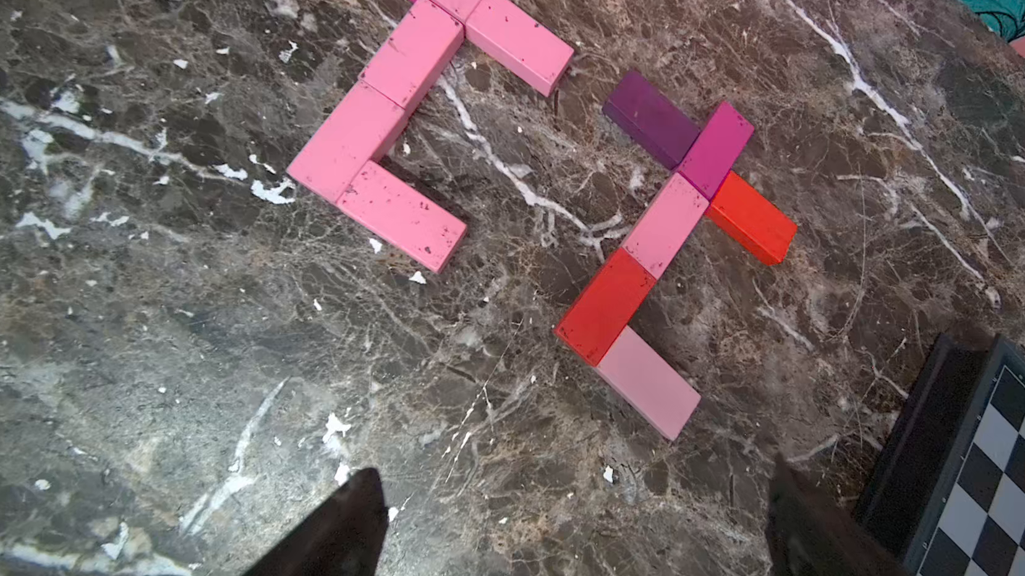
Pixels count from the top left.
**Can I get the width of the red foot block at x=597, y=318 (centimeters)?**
~3.1 cm

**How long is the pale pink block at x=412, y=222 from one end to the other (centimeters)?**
~6.2 cm

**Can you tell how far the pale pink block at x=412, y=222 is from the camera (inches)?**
~8.7 in

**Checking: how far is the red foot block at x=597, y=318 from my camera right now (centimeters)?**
~23.8 cm

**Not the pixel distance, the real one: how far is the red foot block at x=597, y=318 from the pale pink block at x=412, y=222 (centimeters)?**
~11.2 cm

